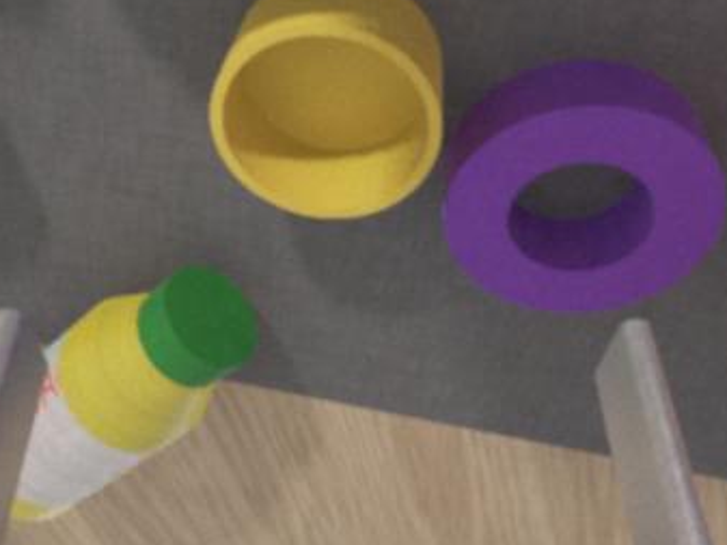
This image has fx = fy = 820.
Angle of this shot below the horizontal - 46°
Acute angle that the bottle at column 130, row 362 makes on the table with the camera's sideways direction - 46°
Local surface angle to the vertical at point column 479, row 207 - 90°
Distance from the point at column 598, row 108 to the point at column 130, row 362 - 0.130 meters
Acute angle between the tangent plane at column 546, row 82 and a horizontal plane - 90°
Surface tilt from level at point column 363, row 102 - 0°
